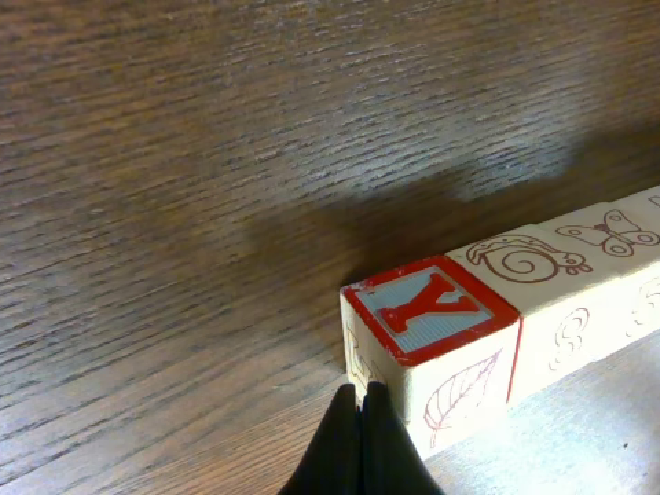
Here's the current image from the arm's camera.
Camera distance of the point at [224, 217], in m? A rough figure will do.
0.09
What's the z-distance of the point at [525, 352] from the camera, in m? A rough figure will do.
0.10
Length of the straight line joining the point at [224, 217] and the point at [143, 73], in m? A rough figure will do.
0.03
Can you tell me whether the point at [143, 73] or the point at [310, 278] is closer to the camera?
point at [143, 73]
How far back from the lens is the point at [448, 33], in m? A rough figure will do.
0.09
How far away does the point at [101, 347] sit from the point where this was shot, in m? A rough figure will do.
0.09
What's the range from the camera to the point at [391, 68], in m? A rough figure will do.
0.09
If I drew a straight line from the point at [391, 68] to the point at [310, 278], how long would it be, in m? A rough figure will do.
0.05
